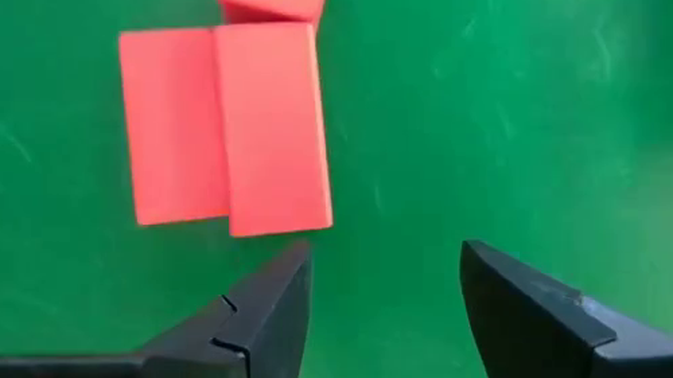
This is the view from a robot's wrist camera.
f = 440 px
1. The surface at (555,156) is how far from the camera? Tell me briefly.
Somewhere near 165 mm.
2. Compared with the surface at (193,80), is the surface at (384,39) closer to the camera? Answer yes or no.
no
3. Would you say the surface at (287,78) or the surface at (193,244) is farther from the camera? Tell me briefly.
The surface at (193,244).
4. The surface at (314,137) is how far from the camera? Answer in a sentence.
It's roughly 127 mm from the lens.
5. Give me the depth of the surface at (319,117). Tell me briefly.
Somewhere near 129 mm.
6. The surface at (287,78) and the surface at (384,39): distance? Tell me briefly.
Looks like 53 mm.
